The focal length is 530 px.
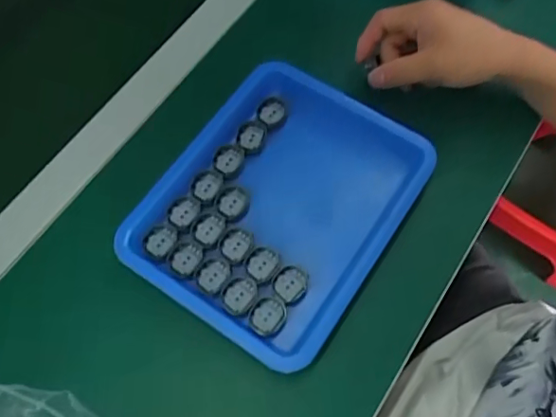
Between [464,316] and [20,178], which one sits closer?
[464,316]

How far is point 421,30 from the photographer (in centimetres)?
41.6

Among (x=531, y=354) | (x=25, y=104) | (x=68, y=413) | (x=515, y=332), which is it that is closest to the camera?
(x=68, y=413)

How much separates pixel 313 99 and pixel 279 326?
0.188m

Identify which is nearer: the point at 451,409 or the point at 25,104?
the point at 451,409

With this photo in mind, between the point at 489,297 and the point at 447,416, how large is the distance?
6.58 inches

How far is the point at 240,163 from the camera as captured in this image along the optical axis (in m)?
0.444

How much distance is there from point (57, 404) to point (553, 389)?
336 mm

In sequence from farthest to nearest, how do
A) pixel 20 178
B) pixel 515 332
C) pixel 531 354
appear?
pixel 20 178
pixel 515 332
pixel 531 354

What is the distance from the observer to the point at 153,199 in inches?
16.37

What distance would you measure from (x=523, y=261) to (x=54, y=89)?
3.037 feet

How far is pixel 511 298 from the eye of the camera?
0.559 meters

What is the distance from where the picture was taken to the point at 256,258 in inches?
16.13

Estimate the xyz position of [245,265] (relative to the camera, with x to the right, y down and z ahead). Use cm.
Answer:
(-2.5, 4.4, 40.9)

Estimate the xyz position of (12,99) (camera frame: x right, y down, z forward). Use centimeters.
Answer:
(-30.0, -12.4, 60.1)

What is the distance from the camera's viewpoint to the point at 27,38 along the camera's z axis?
1.600 feet

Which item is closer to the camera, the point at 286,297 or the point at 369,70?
the point at 286,297

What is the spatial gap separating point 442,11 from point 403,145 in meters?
0.107

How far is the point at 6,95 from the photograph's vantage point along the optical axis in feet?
1.954

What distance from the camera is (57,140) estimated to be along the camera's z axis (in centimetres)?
70.1

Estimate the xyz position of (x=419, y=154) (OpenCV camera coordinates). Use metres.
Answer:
(0.114, -0.044, 0.429)

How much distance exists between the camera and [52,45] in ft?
1.624

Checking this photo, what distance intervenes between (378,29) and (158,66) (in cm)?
20.5
